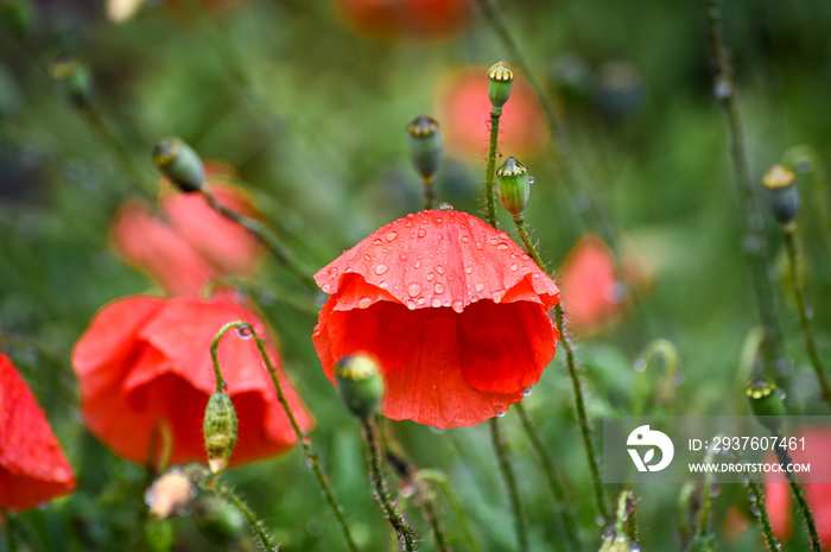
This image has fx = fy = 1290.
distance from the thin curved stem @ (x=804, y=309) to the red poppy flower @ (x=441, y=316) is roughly 10.1 cm
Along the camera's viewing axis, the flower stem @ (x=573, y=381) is 32.7 cm out.
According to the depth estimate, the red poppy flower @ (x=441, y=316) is 32.9 cm from the camera.
